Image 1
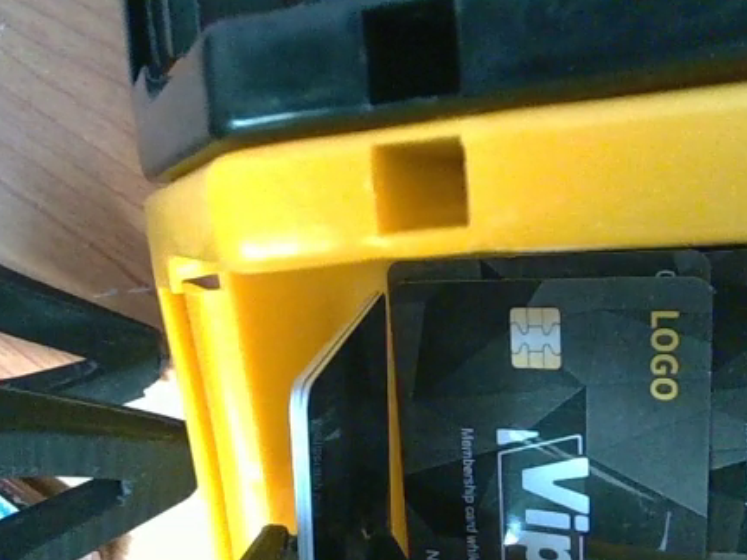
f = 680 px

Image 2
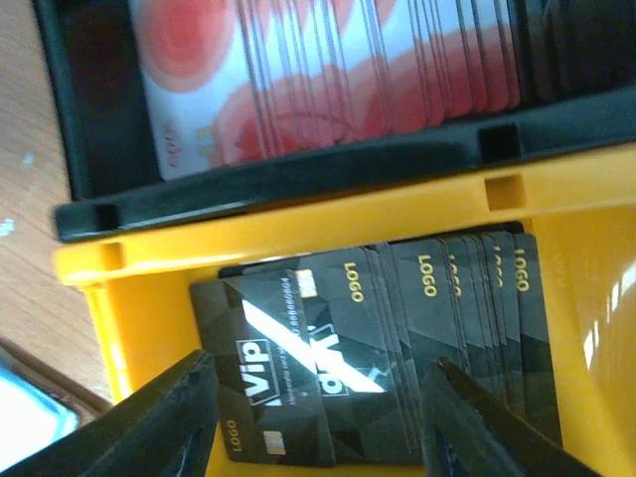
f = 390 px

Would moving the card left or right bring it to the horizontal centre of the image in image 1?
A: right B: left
B

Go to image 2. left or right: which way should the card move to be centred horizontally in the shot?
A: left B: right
A

